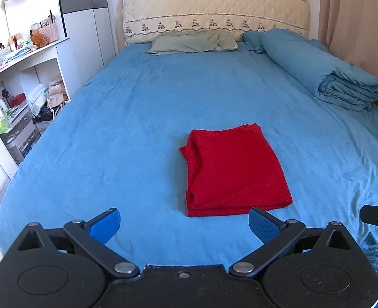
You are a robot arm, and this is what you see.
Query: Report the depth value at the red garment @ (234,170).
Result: 17.8in
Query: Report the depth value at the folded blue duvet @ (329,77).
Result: 26.4in
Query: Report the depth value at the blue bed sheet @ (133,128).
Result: 24.1in
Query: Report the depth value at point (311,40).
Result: 43.4in
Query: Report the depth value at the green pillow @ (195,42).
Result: 51.6in
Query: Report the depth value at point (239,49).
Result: 53.7in
